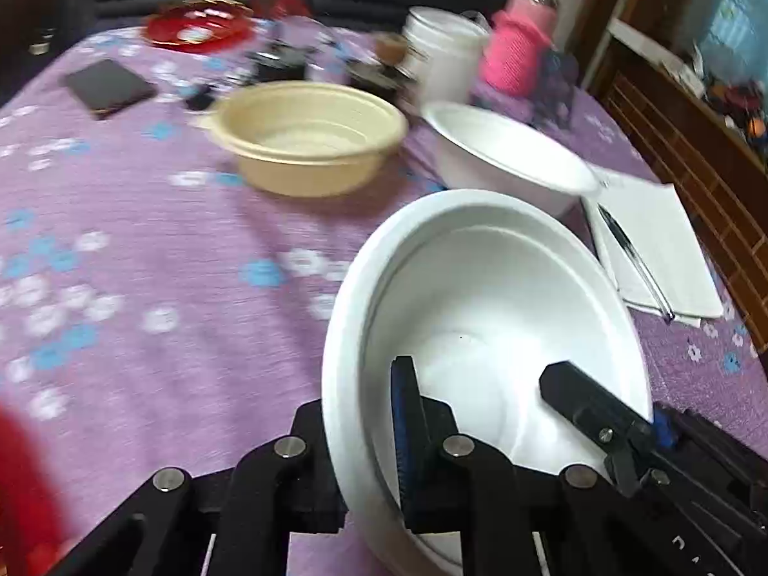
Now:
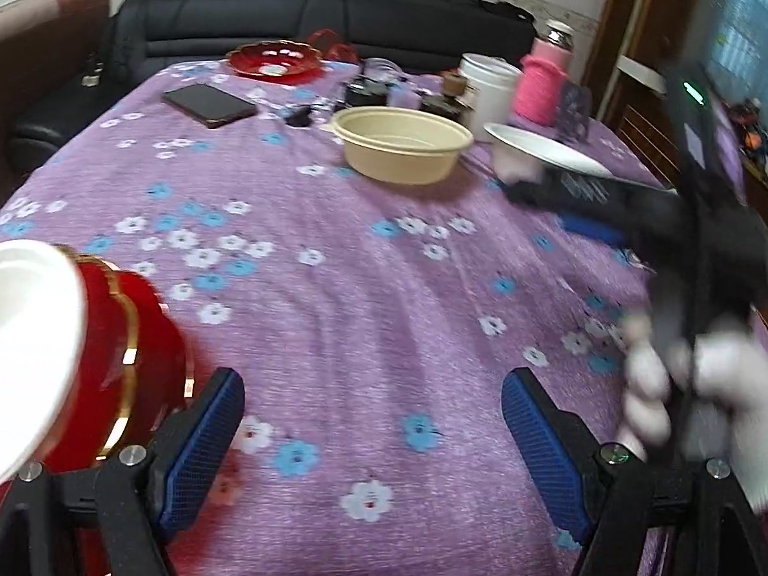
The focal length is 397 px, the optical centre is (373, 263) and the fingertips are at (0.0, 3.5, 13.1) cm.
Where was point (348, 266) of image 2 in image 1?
[203, 335]
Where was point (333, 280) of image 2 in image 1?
[180, 358]
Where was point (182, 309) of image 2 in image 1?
[16, 397]
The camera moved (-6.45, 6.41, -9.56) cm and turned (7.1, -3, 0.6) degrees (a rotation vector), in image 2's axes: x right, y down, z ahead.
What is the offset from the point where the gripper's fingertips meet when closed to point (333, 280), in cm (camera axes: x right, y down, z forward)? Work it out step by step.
Match in image 1: (180, 358)
Lens distortion: too large to triangulate
Depth ≈ 28.4 cm
Right of the camera = (x − centre x) × depth / focal length = (333 − 373) × 28.4 / 397 = -2.9 cm
Down from the camera = (y − centre y) × depth / focal length = (280 − 263) × 28.4 / 397 = 1.2 cm
From the fingertips = (right, down, depth) − fingertips = (-2.9, 1.2, 28.4) − (0.0, 3.5, 13.1) = (-2.9, -2.3, 15.3) cm
Is that point where the fingertips would close? no
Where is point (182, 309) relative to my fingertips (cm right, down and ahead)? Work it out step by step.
Match in image 1: (16, 397)
Lens distortion: too large to triangulate
Depth ≈ 24.3 cm
Right of the camera ≈ -12.8 cm
Down from the camera ≈ 3.1 cm
From the fingertips = (right, down, depth) − fingertips = (-12.8, 3.1, 24.3) − (0.0, 3.5, 13.1) = (-12.8, -0.4, 11.2) cm
Is that point where the fingertips would close? no
